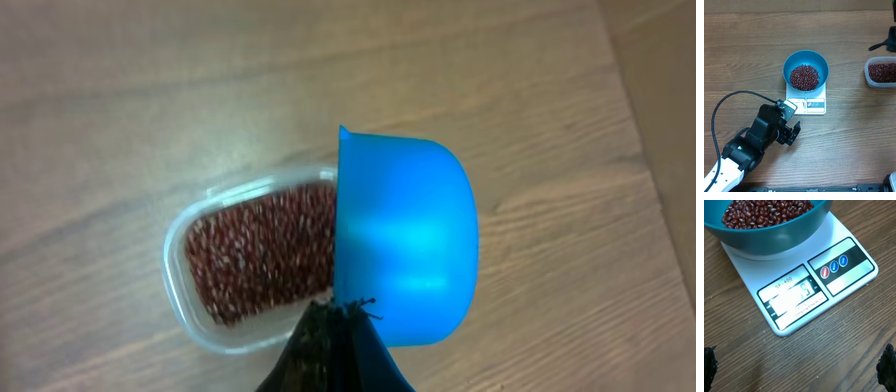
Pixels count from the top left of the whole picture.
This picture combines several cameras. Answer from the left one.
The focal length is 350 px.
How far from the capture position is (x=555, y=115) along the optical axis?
1.417 feet

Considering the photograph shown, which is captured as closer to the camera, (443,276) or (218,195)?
(443,276)

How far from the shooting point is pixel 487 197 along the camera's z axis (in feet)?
1.299

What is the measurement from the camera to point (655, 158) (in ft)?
1.531

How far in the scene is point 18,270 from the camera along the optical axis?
0.273 meters

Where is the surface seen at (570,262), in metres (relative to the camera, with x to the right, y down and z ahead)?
(0.271, 0.083, 0.421)

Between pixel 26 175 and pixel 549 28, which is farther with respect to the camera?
pixel 549 28

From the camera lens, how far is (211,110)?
0.321m

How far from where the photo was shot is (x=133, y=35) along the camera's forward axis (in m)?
0.308

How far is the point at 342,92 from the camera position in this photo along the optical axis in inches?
14.10

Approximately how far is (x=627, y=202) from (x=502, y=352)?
26.2 cm

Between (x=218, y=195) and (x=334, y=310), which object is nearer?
(x=334, y=310)

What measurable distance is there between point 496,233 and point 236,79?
1.042ft

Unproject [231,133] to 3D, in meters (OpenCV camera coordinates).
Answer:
(-0.105, -0.056, 0.325)

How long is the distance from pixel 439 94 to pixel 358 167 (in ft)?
1.003

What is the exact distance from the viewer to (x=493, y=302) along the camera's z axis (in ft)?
1.270

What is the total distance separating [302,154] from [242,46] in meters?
0.116
